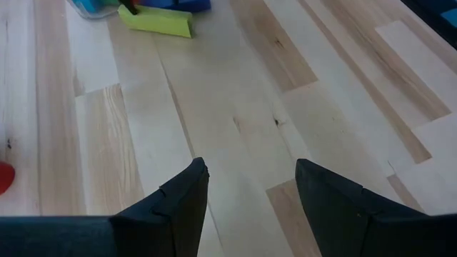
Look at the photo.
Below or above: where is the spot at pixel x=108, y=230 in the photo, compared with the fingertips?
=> below
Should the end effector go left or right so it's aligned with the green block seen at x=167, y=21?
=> left
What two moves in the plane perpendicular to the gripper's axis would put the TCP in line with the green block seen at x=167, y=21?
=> 7.5 cm left, 8.0 cm up
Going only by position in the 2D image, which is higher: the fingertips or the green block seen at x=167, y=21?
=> the green block seen at x=167, y=21
